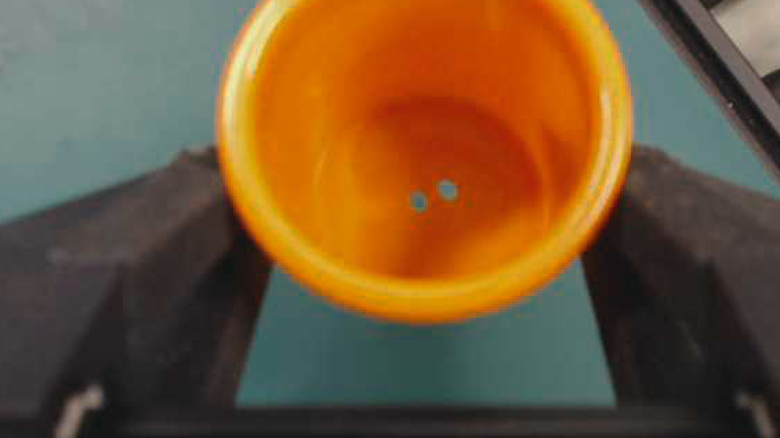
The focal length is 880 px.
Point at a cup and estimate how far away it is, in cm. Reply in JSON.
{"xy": [425, 120], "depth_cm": 17.2}
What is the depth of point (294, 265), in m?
0.11
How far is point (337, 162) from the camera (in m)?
0.17
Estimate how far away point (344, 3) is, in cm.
14.2
